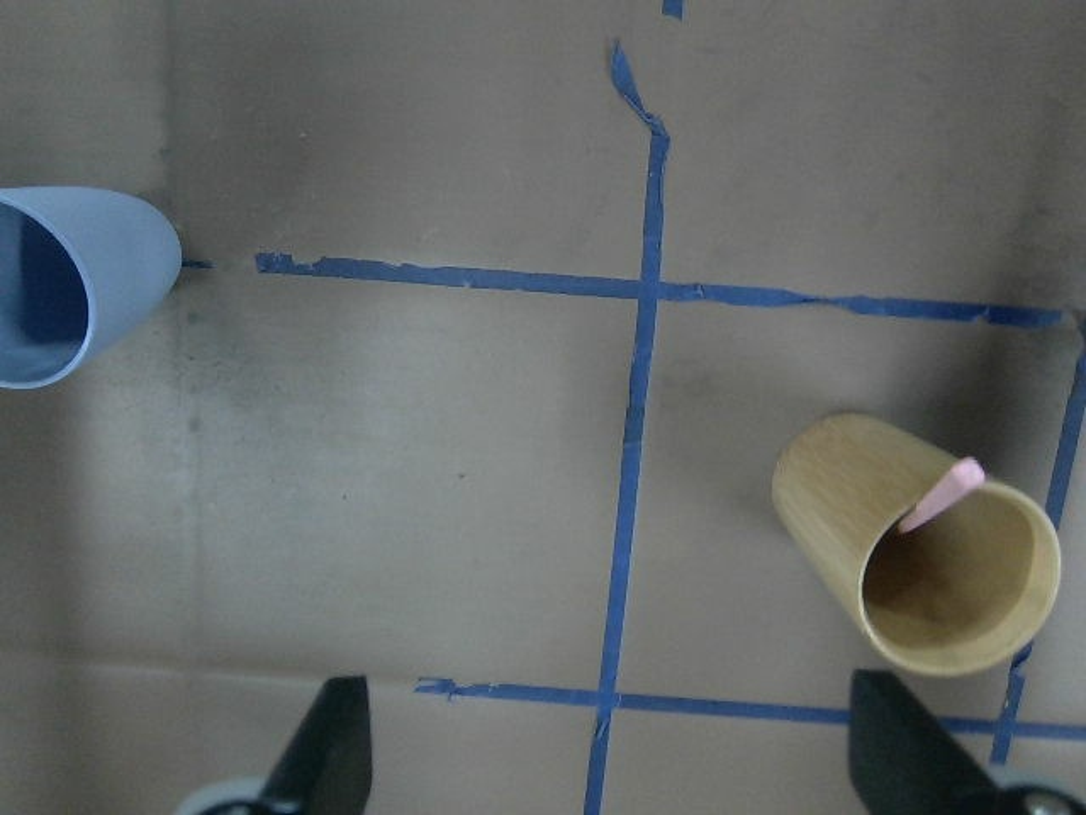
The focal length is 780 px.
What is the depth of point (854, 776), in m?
0.144
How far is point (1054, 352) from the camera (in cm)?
41.8
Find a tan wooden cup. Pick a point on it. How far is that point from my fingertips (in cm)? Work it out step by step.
Where the fingertips would meet: at (605, 697), depth ≈ 16.0 cm
Tan wooden cup: at (952, 595), depth ≈ 36.0 cm
Forward = object depth - fingertip depth = 36.0 - 16.0 = 20.0 cm
Right of the fingertips ≈ 17.3 cm
Down from the fingertips ≈ 2.9 cm
Distance = √(forward² + right² + down²) = √(20.0² + 17.3² + 2.9²) = 26.6 cm
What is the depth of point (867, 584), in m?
0.397
